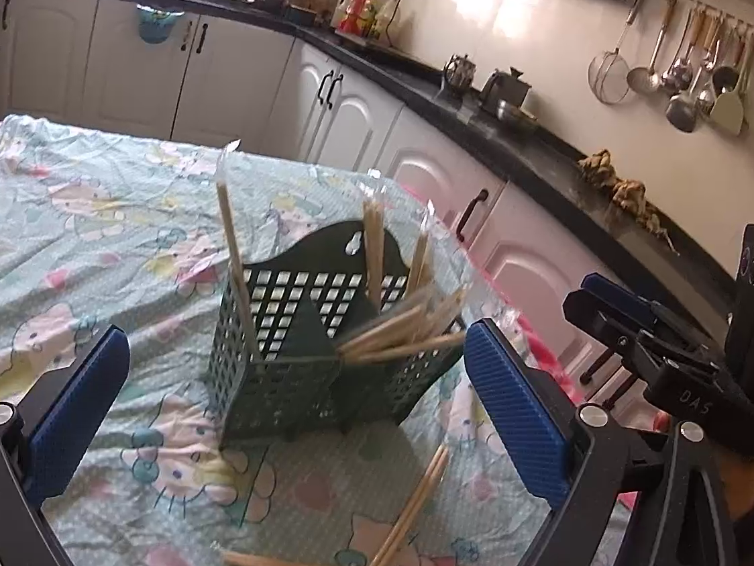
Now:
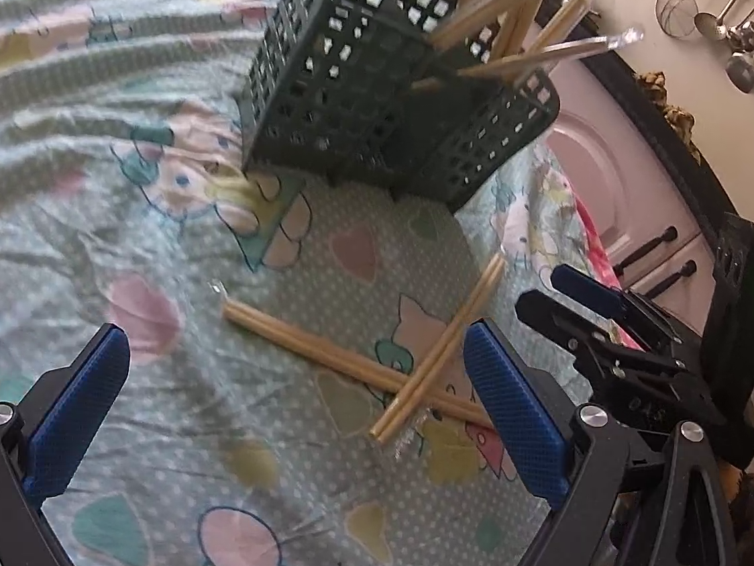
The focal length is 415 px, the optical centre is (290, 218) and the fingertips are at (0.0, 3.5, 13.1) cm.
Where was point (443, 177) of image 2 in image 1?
[385, 401]
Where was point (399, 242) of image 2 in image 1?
[348, 472]
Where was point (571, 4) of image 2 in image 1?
[448, 302]
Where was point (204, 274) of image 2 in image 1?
[206, 537]
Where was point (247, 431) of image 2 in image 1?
out of view
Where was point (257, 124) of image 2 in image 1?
[224, 415]
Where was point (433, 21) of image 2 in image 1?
[351, 292]
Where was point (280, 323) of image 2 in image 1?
[263, 559]
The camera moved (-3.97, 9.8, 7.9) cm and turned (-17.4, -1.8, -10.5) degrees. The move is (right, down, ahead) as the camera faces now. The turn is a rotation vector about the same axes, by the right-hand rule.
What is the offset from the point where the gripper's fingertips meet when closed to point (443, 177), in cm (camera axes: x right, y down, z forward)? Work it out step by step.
Match in image 1: (385, 401)
Lens distortion: too large to triangulate
Depth: about 26.8 cm
Right of the camera: about 10.5 cm
Down from the camera: about -2.8 cm
From the fingertips = (right, down, depth) - fingertips = (10.5, -2.8, 26.8) - (0.0, 3.5, 13.1) = (10.5, -6.3, 13.7) cm
Between the fingers? no
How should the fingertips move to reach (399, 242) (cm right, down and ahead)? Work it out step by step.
Match in image 1: (348, 472)
Lens distortion: too large to triangulate
Depth: about 24.5 cm
Right of the camera: about 6.6 cm
Down from the camera: about 1.4 cm
From the fingertips = (right, down, depth) - fingertips = (6.6, 1.4, 24.5) - (0.0, 3.5, 13.1) = (6.6, -2.1, 11.4) cm
Between the fingers? no
